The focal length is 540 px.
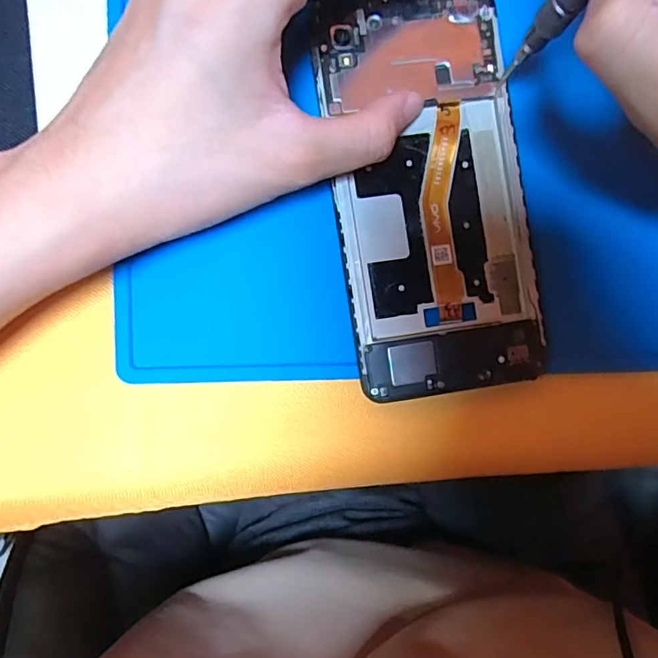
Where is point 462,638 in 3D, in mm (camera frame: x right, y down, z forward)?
(79, 182, 300)

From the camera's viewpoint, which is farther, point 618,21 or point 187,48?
point 187,48

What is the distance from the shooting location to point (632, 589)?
0.442m

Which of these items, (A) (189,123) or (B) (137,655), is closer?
(A) (189,123)

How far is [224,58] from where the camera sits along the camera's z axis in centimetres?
15.4

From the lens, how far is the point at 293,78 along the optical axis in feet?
0.681

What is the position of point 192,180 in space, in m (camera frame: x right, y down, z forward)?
(-0.040, -0.044, 0.166)

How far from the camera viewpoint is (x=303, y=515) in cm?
42.8

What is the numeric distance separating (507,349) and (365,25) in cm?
13.0

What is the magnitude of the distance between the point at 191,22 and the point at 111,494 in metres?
0.163

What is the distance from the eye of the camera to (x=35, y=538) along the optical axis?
0.399 metres

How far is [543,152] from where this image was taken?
0.206 m

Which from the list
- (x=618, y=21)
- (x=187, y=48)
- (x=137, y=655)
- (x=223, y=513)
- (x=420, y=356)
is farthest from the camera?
(x=223, y=513)

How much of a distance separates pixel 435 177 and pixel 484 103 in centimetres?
3.4

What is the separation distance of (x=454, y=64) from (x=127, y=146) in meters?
0.121

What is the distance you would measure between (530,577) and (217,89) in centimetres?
36.4

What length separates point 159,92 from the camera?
0.520 ft

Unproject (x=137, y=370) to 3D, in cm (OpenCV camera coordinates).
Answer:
(-7.0, 1.6, 20.1)

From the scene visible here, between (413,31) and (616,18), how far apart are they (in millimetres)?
91

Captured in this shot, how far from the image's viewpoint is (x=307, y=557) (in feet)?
1.219

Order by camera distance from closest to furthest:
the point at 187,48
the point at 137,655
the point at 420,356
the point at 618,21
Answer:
the point at 618,21, the point at 187,48, the point at 420,356, the point at 137,655

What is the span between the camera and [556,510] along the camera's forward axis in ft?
1.332
